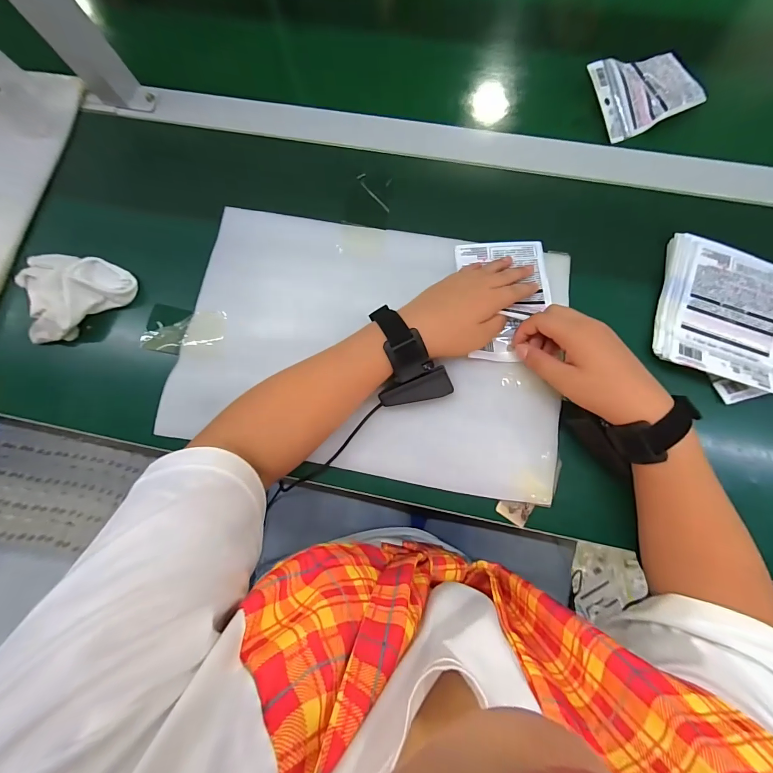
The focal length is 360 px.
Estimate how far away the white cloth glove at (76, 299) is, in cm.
41.8
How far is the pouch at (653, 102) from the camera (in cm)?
45.9
